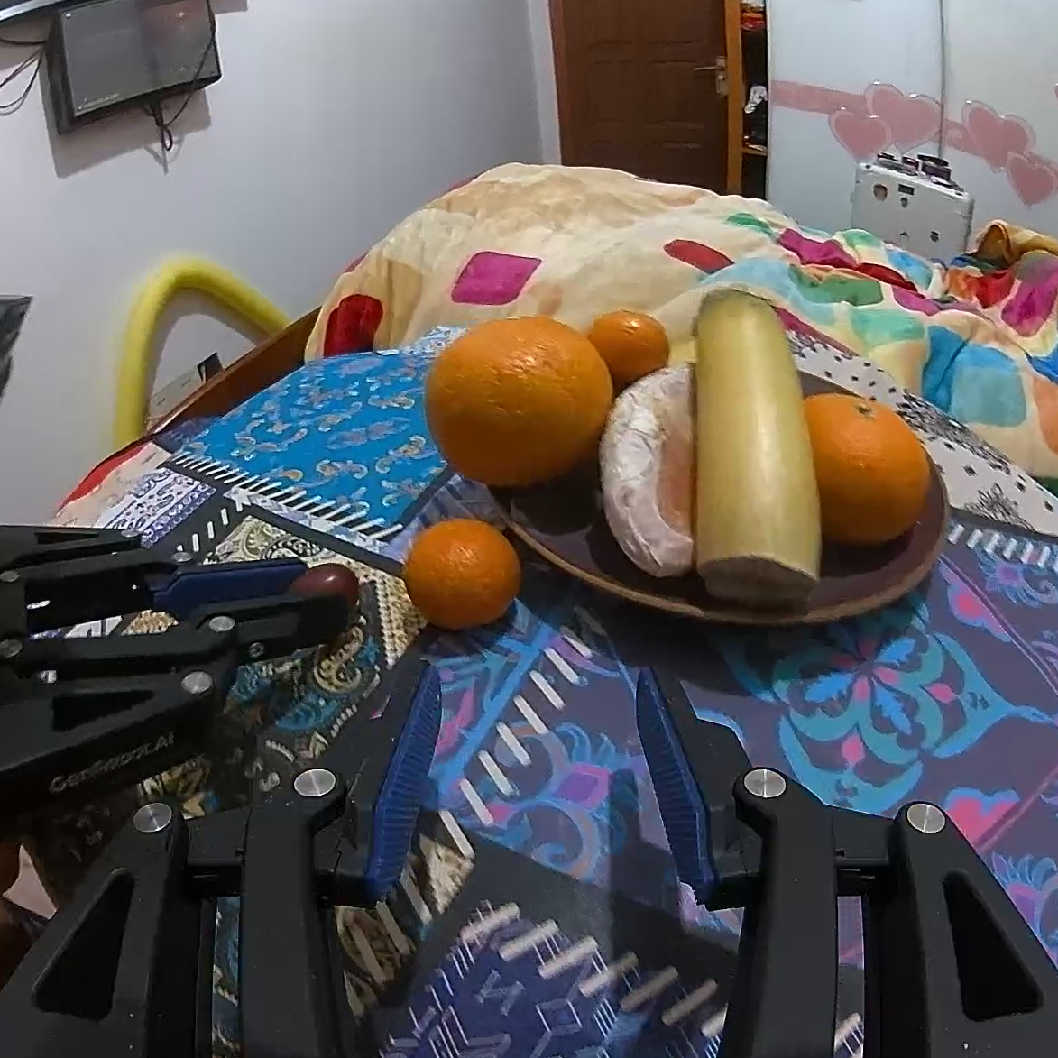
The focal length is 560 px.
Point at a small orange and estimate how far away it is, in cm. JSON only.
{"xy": [462, 569], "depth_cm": 16.5}
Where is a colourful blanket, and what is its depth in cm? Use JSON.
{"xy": [958, 334], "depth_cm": 41.5}
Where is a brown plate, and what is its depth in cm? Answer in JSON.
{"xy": [557, 517], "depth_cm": 20.2}
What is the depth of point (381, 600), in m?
0.193
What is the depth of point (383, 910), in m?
0.111
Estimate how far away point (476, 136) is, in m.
1.808
